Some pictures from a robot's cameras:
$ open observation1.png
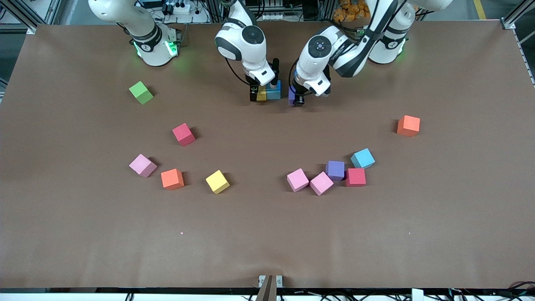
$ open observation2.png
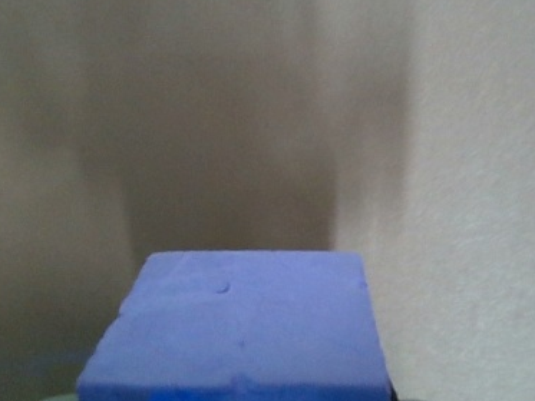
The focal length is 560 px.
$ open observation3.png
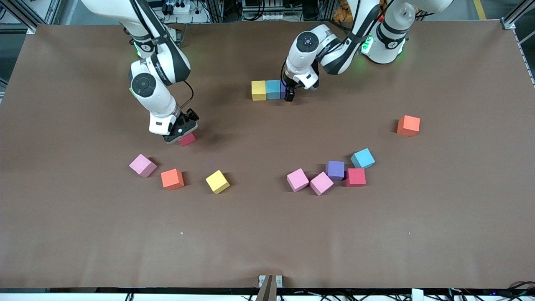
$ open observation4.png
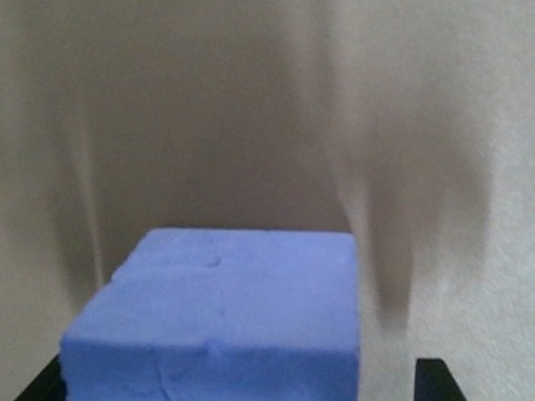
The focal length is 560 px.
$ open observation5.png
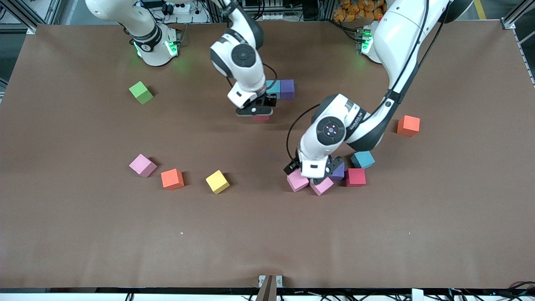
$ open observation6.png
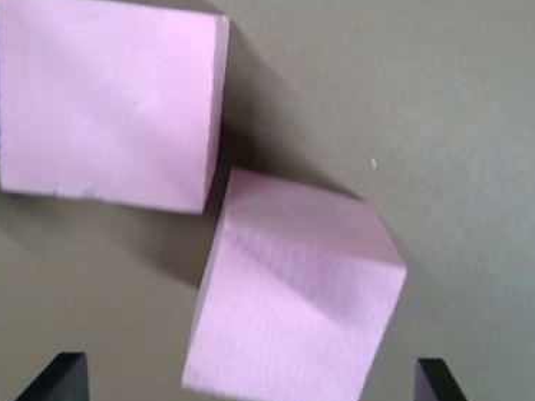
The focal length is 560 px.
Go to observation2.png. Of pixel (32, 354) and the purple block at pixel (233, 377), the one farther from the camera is pixel (32, 354).
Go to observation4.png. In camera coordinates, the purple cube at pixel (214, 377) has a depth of 11.0 cm.
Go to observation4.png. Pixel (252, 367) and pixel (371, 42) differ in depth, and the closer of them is pixel (252, 367).
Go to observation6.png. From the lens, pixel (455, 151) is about 22.6 cm away.
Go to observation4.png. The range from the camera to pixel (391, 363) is 16.8 cm.
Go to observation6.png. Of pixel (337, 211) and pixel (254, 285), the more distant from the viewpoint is pixel (337, 211).
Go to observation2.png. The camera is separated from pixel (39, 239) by 21.0 cm.
